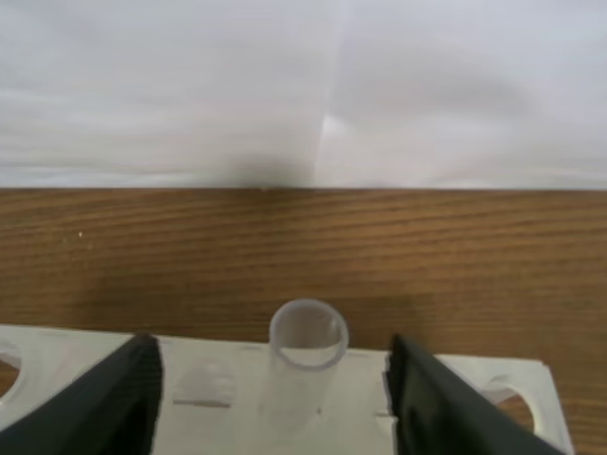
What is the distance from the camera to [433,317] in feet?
0.764

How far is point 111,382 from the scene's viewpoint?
7.2 cm

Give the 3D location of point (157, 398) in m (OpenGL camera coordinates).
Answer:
(-0.033, -0.039, -0.092)

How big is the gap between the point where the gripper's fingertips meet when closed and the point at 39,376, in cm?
7.5

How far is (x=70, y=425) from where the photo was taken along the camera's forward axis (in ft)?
0.194

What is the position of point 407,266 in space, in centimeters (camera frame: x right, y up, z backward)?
(6.2, -2.3, -25.1)

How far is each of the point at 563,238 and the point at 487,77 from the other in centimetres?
12.2

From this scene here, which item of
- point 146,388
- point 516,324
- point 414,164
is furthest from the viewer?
point 414,164

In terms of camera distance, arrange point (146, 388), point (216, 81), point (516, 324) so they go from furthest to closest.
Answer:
1. point (516, 324)
2. point (216, 81)
3. point (146, 388)

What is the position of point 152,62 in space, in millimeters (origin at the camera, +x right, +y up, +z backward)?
(-74, 80, -196)

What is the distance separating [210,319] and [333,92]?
0.137 metres

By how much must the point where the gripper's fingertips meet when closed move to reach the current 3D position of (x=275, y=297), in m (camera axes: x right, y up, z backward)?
(-0.010, -0.009, -0.134)

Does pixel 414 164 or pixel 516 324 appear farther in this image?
pixel 414 164

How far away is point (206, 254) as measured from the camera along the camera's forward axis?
244 mm

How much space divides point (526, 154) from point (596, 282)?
0.085 m

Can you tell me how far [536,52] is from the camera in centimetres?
20.4

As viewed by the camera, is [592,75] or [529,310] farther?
[529,310]

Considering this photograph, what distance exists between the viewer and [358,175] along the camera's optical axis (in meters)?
0.267

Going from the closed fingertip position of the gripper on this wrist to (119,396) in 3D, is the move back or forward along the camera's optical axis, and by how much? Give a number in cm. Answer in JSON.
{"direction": "back", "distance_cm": 2.6}

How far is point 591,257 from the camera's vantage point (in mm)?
263

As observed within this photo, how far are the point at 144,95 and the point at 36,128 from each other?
2.91 inches

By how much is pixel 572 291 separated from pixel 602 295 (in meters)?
0.017

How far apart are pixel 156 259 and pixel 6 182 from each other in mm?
123

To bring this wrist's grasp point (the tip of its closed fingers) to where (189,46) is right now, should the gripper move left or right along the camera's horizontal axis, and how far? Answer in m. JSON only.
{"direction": "left", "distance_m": 0.047}

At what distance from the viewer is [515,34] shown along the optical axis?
0.642ft

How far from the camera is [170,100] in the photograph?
0.215 meters
